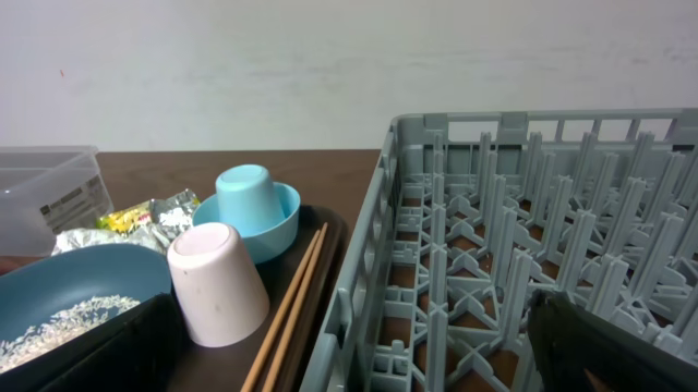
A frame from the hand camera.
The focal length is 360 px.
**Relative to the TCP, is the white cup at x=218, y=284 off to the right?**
No.

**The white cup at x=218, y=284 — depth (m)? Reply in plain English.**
The white cup at x=218, y=284 sits about 0.266 m away.

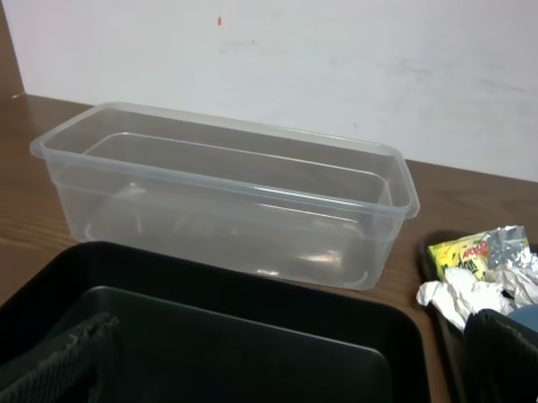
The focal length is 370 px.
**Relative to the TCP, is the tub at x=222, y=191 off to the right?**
No.

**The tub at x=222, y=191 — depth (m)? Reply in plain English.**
The tub at x=222, y=191 sits about 0.304 m away.

